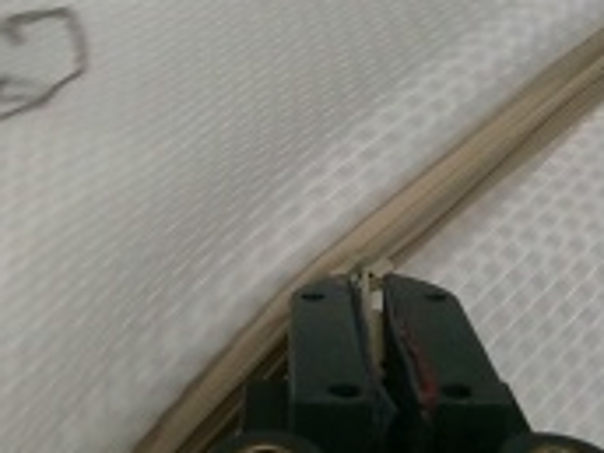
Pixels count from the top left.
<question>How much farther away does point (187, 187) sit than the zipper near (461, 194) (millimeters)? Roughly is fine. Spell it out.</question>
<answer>forty-one millimetres</answer>
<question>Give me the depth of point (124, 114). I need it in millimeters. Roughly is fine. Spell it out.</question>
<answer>two hundred one millimetres</answer>
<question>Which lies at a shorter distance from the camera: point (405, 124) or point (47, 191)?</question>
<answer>point (405, 124)</answer>
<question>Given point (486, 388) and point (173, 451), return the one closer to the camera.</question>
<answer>point (486, 388)</answer>
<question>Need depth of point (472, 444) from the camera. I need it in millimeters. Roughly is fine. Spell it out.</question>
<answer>seventy-seven millimetres</answer>
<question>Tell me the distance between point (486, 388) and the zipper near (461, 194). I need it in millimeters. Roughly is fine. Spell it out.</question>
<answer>sixty-two millimetres</answer>
